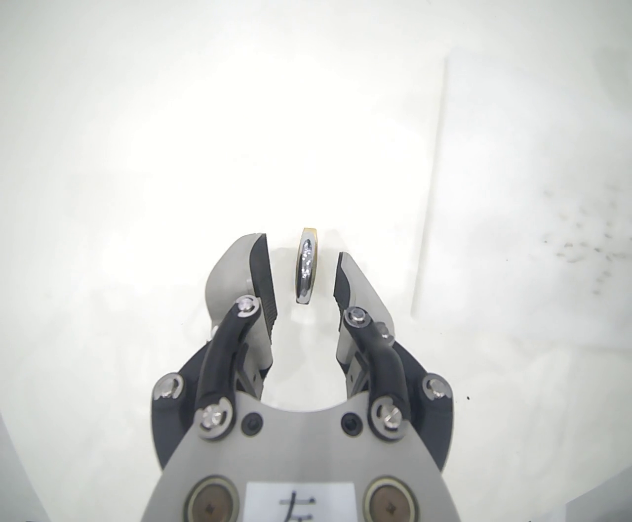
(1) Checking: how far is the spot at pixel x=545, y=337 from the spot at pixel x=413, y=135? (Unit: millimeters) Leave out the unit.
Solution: 186
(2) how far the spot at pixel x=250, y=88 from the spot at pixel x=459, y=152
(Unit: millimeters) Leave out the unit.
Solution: 157
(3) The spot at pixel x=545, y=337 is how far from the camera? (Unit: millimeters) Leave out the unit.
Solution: 172
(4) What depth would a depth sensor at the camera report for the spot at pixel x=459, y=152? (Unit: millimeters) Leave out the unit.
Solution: 165
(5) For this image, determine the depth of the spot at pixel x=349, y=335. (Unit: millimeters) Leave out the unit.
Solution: 83
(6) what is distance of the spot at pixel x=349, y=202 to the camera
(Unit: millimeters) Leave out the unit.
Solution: 167
